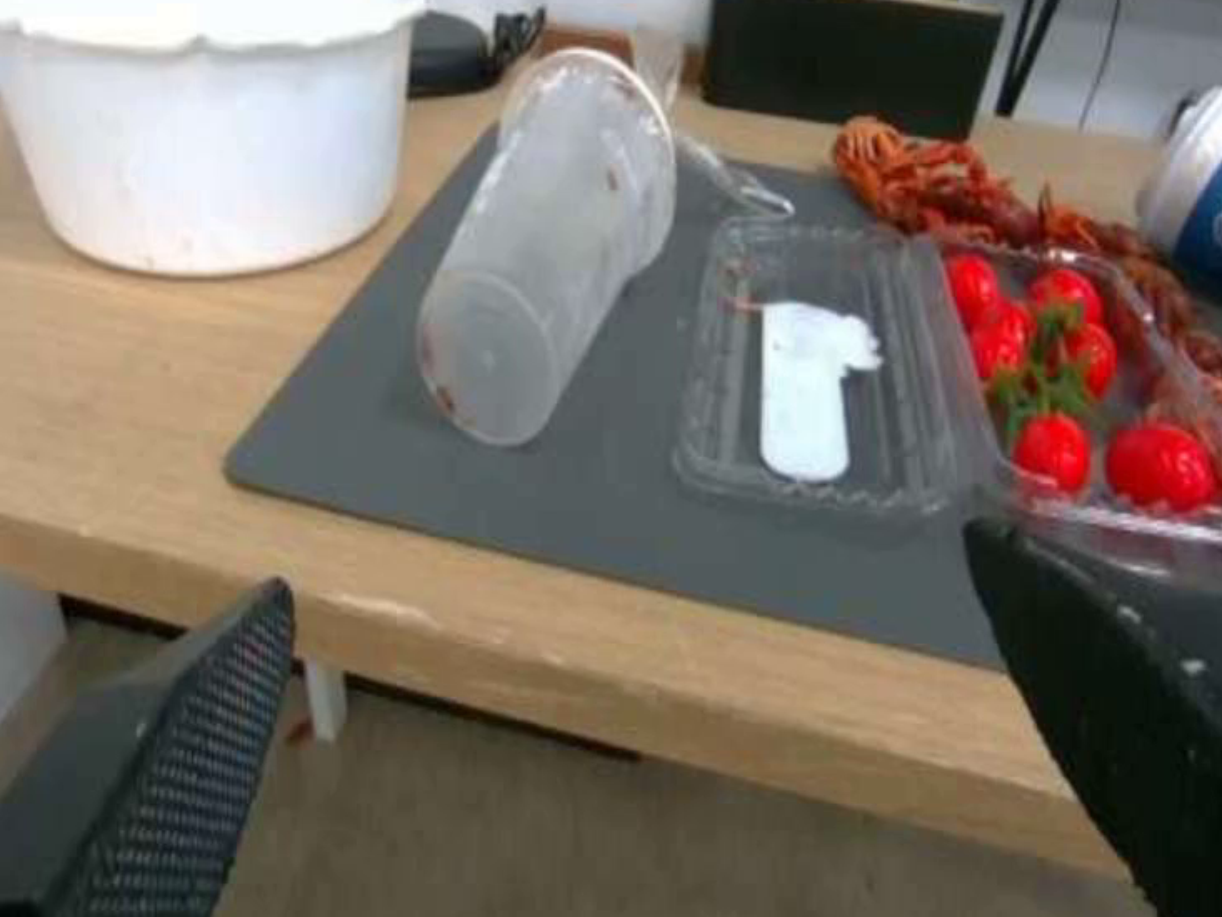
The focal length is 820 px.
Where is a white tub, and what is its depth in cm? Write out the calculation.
Location: (204, 77)
Edges: (4, 100), (404, 100)
Apparent span = 404 − 4 = 400 px
Real span ≈ 18.1 cm
Depth = focal length × real span / apparent span = 820 × 18.1 / 400 = 37.1 cm
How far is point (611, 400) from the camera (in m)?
0.345
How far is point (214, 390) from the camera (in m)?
0.332
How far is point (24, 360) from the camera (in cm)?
33.7
